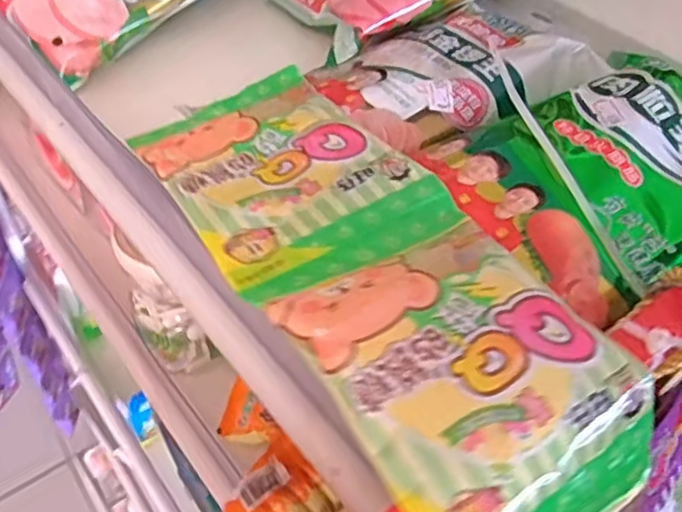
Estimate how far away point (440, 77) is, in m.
0.338
